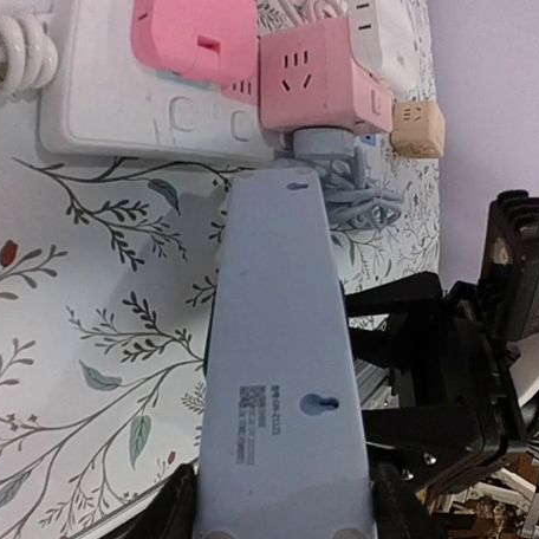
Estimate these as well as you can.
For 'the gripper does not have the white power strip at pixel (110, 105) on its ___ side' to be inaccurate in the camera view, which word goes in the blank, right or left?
left
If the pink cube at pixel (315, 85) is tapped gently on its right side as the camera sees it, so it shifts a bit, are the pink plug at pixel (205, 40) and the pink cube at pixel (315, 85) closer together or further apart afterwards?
closer together
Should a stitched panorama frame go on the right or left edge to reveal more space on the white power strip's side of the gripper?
left
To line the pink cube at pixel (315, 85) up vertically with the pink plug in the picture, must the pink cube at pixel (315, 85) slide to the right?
no
